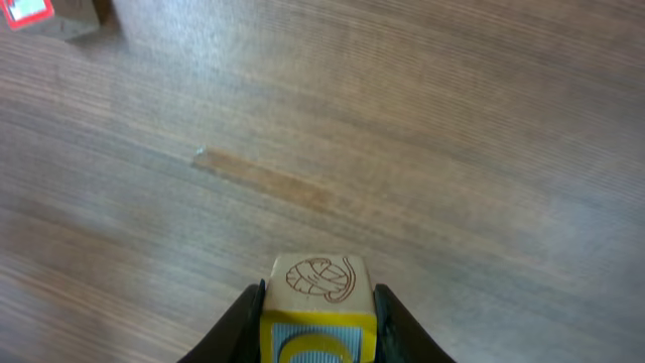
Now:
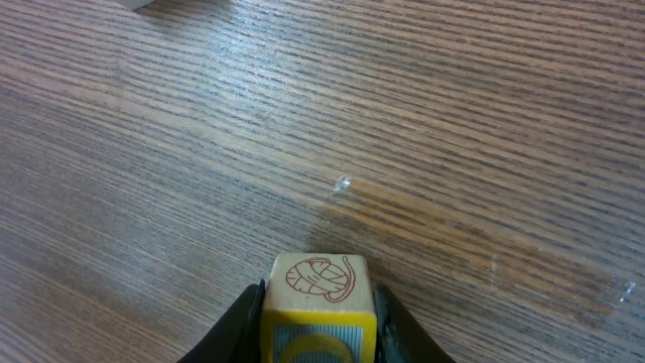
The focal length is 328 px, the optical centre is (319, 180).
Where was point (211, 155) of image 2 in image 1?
[126, 133]
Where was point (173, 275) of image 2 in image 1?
[111, 206]
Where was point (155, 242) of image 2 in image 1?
[97, 187]
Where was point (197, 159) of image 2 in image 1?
[118, 136]
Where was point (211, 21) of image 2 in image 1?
[117, 52]
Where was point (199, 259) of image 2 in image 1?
[126, 195]
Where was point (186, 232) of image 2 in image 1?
[117, 180]
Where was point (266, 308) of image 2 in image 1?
on the gripper
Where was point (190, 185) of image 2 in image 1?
[116, 151]
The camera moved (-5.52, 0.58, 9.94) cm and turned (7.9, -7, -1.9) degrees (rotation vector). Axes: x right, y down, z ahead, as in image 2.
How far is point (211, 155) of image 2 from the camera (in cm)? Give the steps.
Same point in image 1: (126, 133)
Lens distortion: small
With the camera's turn undone = (126, 133) rotated by (-7.9, 7, 1.9) degrees = (179, 175)
Parallax in x = 179 - 211 = -32 px
Pixels from centre = 179 - 319 = -140 px
Depth = (focal length × move right - pixels from centre × move ahead) / parallax = (328 × (-5.52) - (-140) × 9.94) / (-32) = (-1810.56 - (-1391.6)) / (-32) = -418.96 / (-32) = 13.1 cm
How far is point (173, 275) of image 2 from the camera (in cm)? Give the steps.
Same point in image 1: (111, 206)
Lens distortion: small
With the camera's turn undone = (111, 206) rotated by (-7.9, 7, 1.9) degrees = (159, 243)
Parallax in y = 243 - 275 = -32 px
Pixels from centre = 243 - 180 = 63 px
Depth = (focal length × move down - pixels from centre × move ahead) / parallax = (328 × 0.58 - 63 × 9.94) / (-32) = (190.24 - 626.22) / (-32) = -435.98 / (-32) = 13.6 cm
